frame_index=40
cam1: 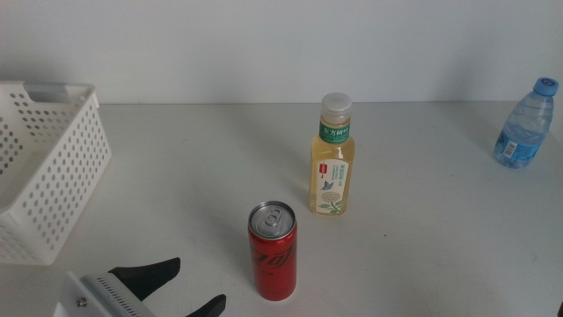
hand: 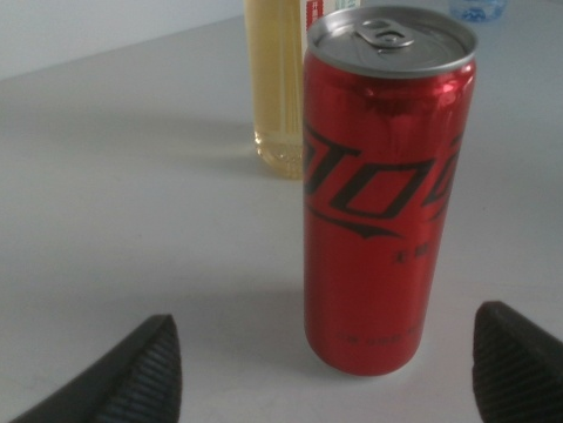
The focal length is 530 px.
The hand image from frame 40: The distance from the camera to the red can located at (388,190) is 167 millimetres.
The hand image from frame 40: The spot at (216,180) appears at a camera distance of 369 millimetres.
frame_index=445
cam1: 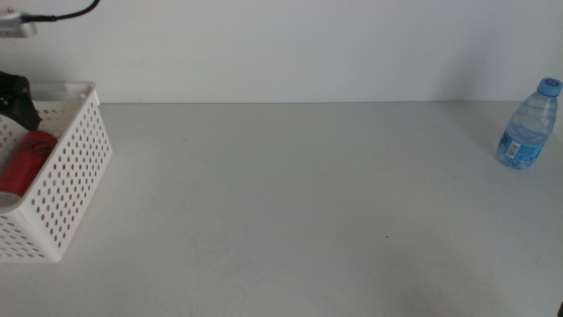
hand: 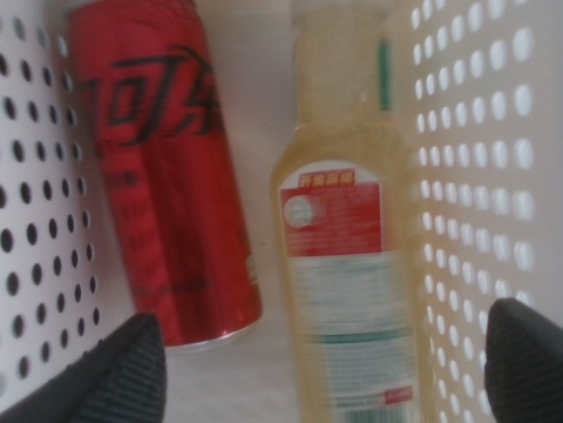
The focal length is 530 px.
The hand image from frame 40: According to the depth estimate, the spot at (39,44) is 524 millimetres from the camera.
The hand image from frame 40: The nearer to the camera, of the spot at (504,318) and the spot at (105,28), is the spot at (504,318).
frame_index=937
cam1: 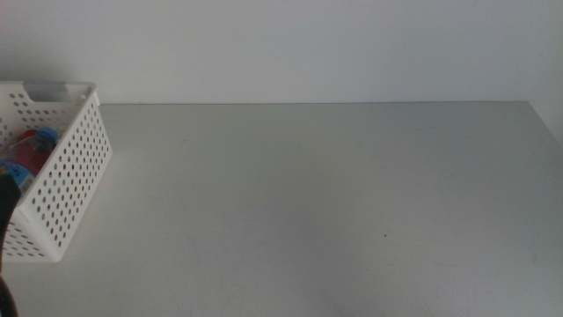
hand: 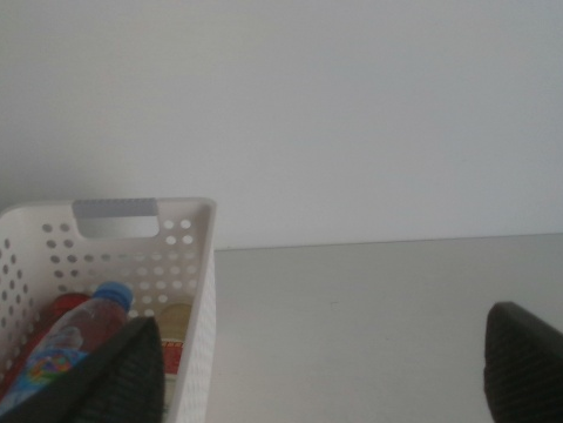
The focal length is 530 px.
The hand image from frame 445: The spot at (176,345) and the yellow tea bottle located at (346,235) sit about 85 millimetres from each other.
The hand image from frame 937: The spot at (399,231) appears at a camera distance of 681 millimetres.
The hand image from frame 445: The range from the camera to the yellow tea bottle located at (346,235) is 202 millimetres.
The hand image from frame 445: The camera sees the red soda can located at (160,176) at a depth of 219 millimetres.
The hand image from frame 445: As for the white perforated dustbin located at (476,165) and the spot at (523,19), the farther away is the white perforated dustbin located at (476,165).
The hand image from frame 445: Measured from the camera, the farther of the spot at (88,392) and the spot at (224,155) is the spot at (224,155).
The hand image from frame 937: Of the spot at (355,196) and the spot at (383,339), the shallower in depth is the spot at (383,339).
